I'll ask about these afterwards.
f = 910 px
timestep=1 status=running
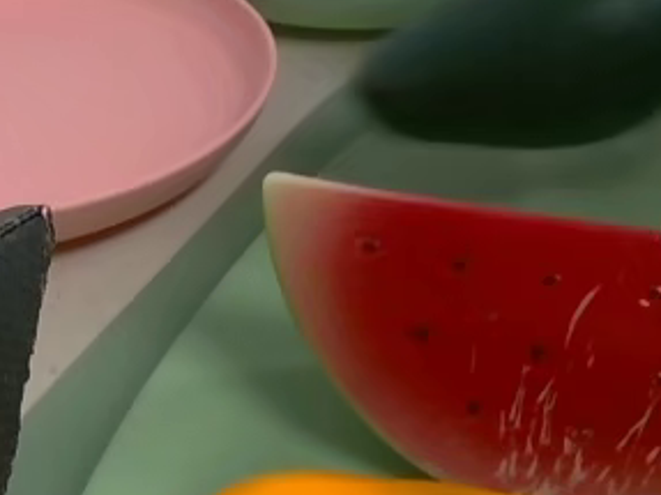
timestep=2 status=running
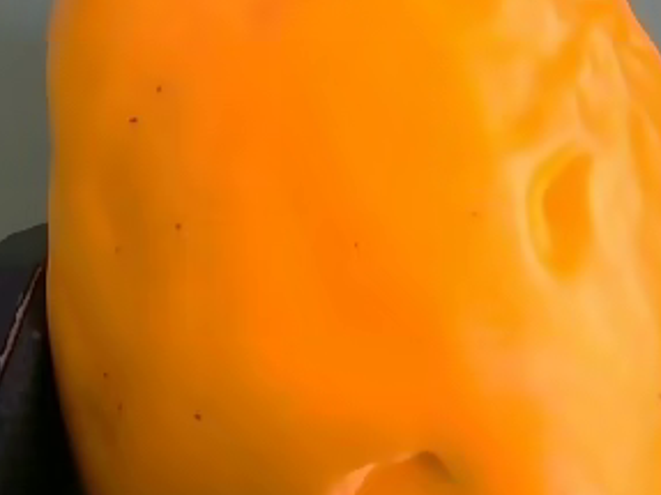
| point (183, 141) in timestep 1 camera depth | 11.2 in |
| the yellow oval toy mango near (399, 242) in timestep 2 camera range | 2.3 in |
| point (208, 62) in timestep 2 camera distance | 2.4 in |
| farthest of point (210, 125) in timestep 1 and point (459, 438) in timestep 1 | Point (210, 125) in timestep 1 |
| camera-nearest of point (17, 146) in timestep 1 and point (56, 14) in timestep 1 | Point (17, 146) in timestep 1 |
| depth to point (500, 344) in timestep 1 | 6.7 in |
